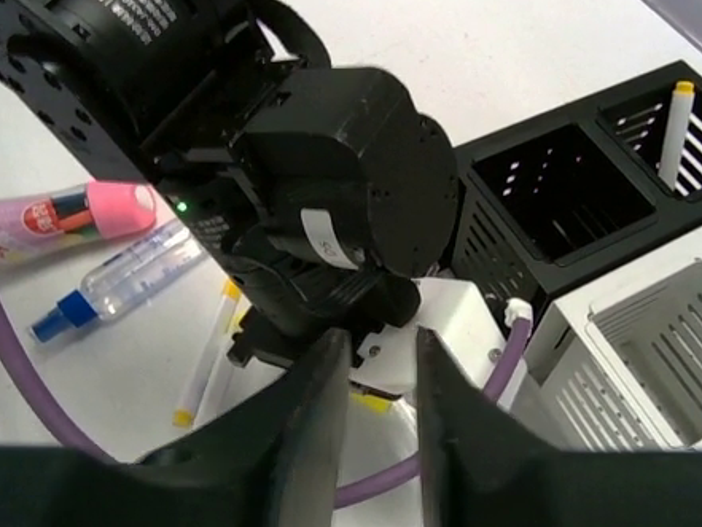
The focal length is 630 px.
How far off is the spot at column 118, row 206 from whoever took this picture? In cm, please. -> About 46.0 centimetres
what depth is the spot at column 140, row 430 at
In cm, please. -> About 40.7 centimetres
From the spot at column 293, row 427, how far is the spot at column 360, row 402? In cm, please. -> About 32.7 centimetres
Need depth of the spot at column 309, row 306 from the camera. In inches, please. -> About 11.0 inches
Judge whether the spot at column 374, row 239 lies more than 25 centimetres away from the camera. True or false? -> False
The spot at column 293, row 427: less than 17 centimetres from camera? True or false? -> True
